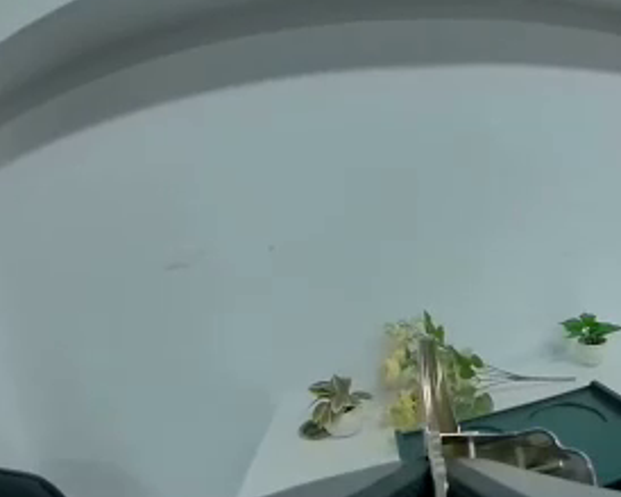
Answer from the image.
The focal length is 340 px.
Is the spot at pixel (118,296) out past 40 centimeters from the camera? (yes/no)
yes
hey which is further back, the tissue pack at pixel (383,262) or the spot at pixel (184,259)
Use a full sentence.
This photo doesn't show any tissue pack.
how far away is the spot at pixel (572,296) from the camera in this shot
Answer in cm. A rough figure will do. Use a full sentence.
Measured from the camera, the spot at pixel (572,296) is 51 centimeters away.
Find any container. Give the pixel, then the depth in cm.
(597,434), 21 centimeters
